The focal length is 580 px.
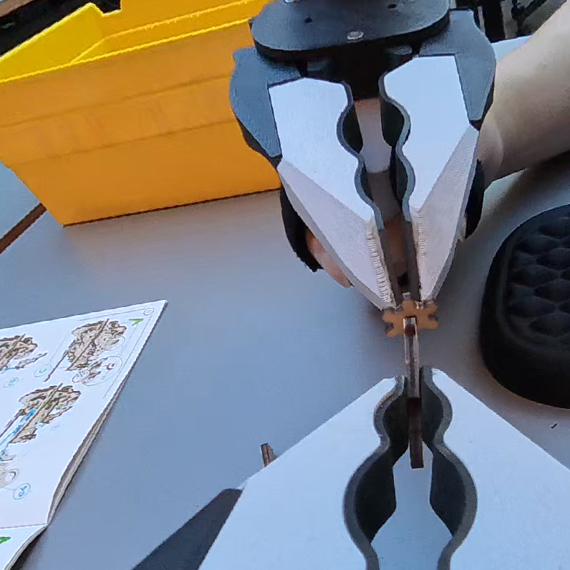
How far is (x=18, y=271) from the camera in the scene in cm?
48.7

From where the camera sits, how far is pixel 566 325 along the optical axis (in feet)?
0.680

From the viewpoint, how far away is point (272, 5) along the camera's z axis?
258 mm

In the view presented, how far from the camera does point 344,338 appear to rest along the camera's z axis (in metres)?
0.283

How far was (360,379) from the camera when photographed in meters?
0.254

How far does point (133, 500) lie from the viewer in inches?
9.68

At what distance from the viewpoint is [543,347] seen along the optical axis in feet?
0.662

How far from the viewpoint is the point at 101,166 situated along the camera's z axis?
47.9 centimetres

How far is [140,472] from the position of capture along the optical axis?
25.9cm
